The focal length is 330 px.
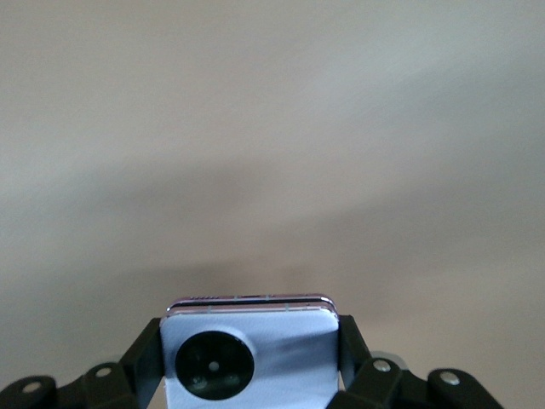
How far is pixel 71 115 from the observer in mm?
229

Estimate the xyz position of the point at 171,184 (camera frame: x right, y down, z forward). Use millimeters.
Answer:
(-76, -16, 242)

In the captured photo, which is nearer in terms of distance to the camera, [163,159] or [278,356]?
[278,356]

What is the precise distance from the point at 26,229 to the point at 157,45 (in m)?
0.17

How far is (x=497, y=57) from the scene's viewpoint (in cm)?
23.5

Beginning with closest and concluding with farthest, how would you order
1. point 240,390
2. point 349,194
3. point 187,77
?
point 240,390
point 187,77
point 349,194

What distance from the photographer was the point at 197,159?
0.24m

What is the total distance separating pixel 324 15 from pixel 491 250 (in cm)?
22.2

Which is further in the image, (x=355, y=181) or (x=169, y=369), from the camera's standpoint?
(x=355, y=181)

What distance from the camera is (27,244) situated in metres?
0.24

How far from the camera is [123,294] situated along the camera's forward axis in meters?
0.26

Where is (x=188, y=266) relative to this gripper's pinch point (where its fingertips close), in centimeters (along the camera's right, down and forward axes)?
(-5.6, -1.3, 9.0)

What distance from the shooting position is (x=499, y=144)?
247 mm

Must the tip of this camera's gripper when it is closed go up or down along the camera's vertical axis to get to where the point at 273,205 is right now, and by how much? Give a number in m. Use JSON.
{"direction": "up", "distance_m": 0.060}

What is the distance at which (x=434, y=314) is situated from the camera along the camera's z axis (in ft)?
0.89

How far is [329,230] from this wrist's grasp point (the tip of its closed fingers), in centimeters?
11.2

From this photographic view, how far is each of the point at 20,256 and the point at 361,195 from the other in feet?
0.86

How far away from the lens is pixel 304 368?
0.14 metres

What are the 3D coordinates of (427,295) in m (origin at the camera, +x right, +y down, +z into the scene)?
(0.126, 0.073, 0.268)

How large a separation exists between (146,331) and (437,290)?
0.750ft

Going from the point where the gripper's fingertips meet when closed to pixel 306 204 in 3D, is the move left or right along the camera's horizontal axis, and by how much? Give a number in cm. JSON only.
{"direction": "right", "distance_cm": 3.5}

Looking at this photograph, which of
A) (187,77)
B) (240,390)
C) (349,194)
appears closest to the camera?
(240,390)

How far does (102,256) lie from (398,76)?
25.6 cm

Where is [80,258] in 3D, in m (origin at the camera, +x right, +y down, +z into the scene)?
(-0.148, 0.040, 0.249)

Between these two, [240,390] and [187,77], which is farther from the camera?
[187,77]

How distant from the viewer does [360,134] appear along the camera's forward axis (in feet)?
0.79

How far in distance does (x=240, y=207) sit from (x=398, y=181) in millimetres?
121
